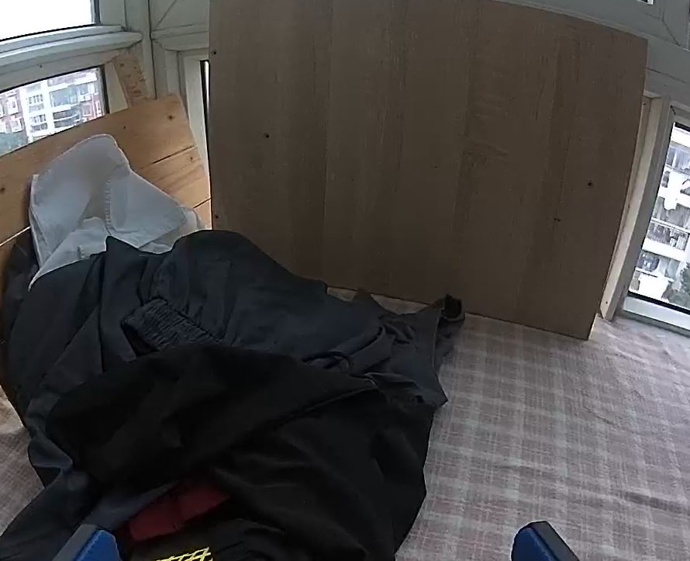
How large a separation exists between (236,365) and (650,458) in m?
0.43

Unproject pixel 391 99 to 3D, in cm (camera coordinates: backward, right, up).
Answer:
(-55.4, 5.8, 22.4)

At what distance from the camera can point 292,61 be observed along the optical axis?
567mm

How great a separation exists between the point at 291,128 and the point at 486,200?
0.857 feet

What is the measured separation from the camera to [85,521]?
0.28m

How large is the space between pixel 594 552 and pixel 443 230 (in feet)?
1.34

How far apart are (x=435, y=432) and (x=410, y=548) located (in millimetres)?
132

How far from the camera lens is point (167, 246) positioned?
56.8 cm

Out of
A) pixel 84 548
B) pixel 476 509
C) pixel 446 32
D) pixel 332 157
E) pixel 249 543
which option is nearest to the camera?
pixel 84 548

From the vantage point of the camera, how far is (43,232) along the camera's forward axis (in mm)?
440

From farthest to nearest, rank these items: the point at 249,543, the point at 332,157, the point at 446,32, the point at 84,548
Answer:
the point at 332,157 → the point at 446,32 → the point at 249,543 → the point at 84,548

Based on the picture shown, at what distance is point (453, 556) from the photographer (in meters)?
0.31

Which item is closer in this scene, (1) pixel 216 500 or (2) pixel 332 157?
(1) pixel 216 500

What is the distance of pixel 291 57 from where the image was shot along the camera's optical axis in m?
0.56

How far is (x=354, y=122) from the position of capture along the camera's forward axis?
576 millimetres

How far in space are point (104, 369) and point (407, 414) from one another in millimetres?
268

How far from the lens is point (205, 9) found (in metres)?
0.59

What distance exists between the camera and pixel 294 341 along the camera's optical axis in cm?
43.9

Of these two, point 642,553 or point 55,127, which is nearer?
point 642,553

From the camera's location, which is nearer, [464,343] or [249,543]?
[249,543]

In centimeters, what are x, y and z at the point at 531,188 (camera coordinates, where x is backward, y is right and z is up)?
(-54.3, 22.5, 11.9)

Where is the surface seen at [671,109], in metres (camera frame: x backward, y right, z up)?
(-0.486, 0.420, 0.248)

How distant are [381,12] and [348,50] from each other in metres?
0.07
